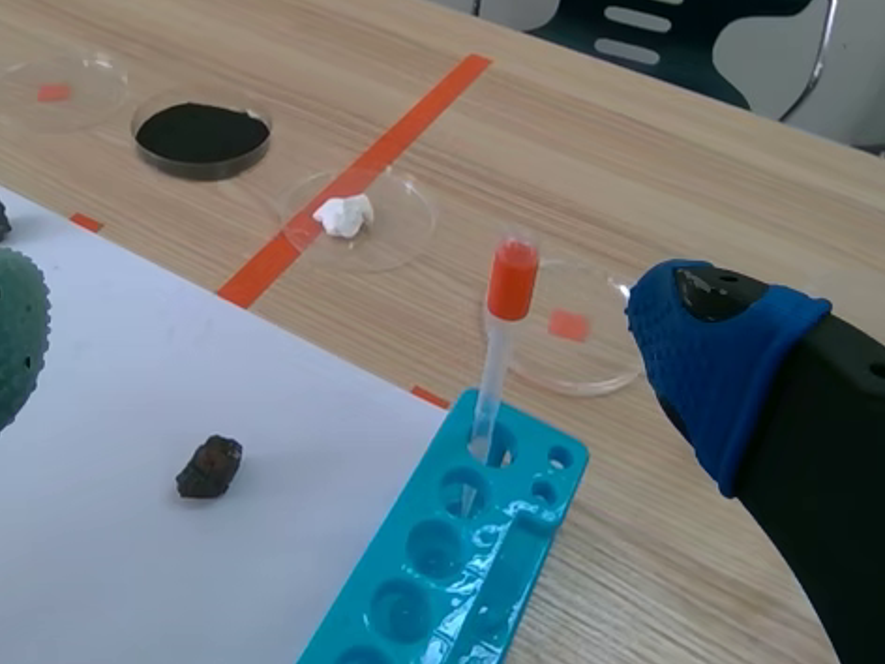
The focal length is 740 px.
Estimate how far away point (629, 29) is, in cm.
121.4
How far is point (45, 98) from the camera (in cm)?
48.4
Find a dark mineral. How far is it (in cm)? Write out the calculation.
Location: (212, 467)
Endpoints: (190, 498), (234, 439)
Size in the image = √((234 - 190)² + (498 - 439)²) = 74 px
Actual size ≈ 2.9 cm
Distance from the camera = focal length × actual size / size in the image = 740 × 2.9 / 74 = 29.0 cm
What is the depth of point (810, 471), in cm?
8.1
